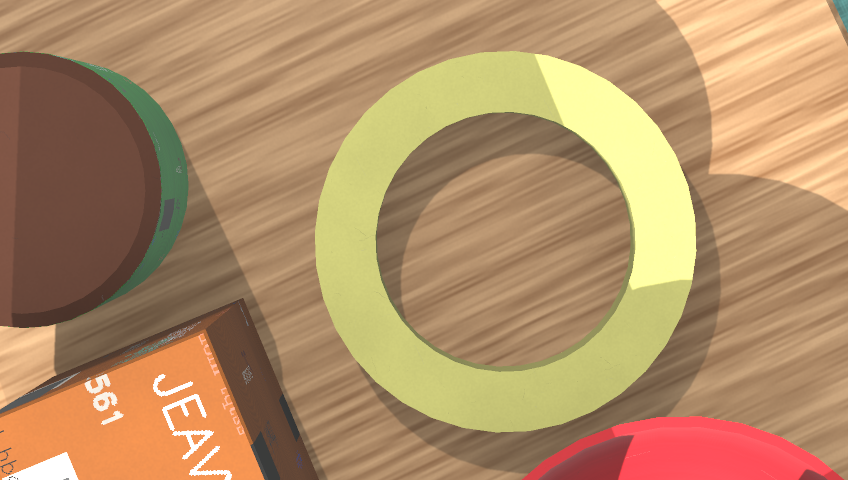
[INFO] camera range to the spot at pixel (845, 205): 39.9 inches
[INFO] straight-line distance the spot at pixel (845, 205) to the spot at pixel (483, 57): 4.7 inches
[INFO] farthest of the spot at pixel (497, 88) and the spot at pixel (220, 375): the spot at pixel (497, 88)
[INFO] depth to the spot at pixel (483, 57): 38.9 inches
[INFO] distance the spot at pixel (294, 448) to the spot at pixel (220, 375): 5.2 inches
